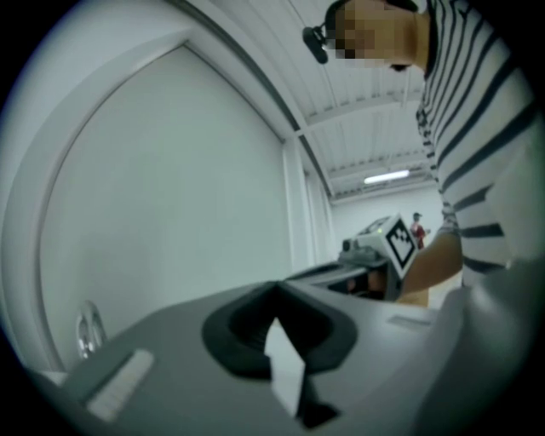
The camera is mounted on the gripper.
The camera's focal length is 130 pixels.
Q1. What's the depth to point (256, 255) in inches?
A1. About 30.8 inches.

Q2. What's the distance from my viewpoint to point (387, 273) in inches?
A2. Approximately 4.4 inches.

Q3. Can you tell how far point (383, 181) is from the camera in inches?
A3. Close to 111.0 inches.

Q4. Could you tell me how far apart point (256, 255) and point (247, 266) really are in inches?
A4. Estimated: 4.3 inches.

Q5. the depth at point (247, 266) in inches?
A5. It's about 27.3 inches away.

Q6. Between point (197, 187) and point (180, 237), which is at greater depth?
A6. That's point (197, 187).

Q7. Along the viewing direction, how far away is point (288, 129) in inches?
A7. Around 54.5 inches.

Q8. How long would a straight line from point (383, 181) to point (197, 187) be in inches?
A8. ~164.4 inches

